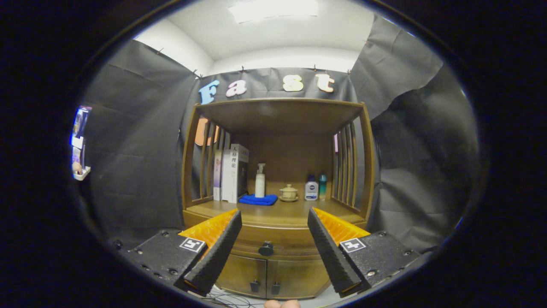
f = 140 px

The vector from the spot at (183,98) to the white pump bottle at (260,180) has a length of 125.8 centimeters.
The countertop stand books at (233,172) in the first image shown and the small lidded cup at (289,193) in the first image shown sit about 25.6 centimeters from each other.
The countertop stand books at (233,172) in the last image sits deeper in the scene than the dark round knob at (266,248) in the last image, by 25.3 centimeters.
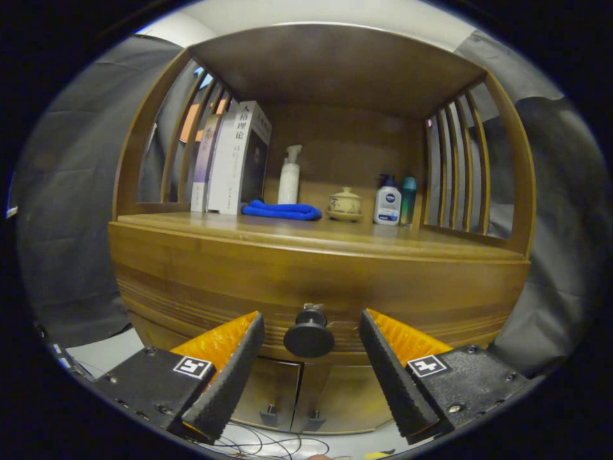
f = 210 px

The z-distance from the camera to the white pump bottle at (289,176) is 46.0 centimeters.
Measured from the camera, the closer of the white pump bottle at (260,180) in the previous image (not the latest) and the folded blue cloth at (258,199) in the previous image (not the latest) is the folded blue cloth.
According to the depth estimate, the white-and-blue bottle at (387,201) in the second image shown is 45.7 centimeters from the camera.
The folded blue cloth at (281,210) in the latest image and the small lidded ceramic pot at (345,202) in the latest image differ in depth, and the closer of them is the folded blue cloth.
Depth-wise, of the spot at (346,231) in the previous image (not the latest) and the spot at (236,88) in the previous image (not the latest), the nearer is the spot at (346,231) in the previous image (not the latest).
